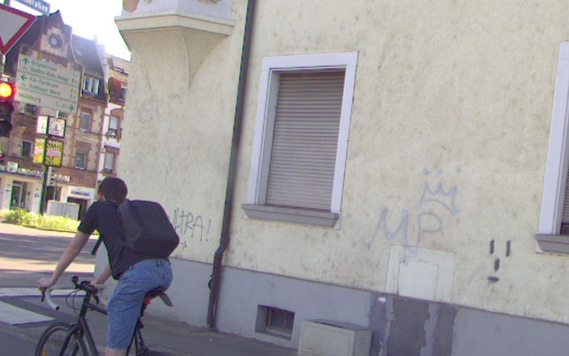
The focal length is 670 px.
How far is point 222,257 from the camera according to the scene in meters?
9.08

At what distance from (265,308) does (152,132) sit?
132 inches

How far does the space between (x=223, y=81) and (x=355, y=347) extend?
4.23 meters

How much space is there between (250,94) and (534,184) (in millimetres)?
4163

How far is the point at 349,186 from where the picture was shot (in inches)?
319

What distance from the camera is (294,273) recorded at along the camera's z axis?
8.44 meters

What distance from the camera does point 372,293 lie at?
7.63 m

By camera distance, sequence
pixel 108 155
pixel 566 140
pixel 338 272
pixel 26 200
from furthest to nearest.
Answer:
pixel 108 155, pixel 26 200, pixel 338 272, pixel 566 140

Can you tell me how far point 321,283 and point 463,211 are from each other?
204cm

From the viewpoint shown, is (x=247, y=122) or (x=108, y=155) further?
(x=108, y=155)

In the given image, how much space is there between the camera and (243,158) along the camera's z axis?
30.3ft

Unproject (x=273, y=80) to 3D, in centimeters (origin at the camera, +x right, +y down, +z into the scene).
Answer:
(-12, -123, 916)

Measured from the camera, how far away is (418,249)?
7370mm

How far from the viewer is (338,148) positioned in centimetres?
830

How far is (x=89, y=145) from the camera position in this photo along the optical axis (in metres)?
69.3

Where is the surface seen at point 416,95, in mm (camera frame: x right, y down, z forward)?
(1526, -905, 7670)

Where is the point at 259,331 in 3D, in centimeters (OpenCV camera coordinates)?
(-32, 193, 870)

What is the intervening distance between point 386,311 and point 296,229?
1693mm

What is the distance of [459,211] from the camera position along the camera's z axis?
7144 millimetres

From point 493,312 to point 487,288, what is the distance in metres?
0.26

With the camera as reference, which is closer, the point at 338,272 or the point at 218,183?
the point at 338,272

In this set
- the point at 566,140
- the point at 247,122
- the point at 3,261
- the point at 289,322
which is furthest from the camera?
the point at 3,261

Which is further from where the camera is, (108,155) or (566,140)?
(108,155)
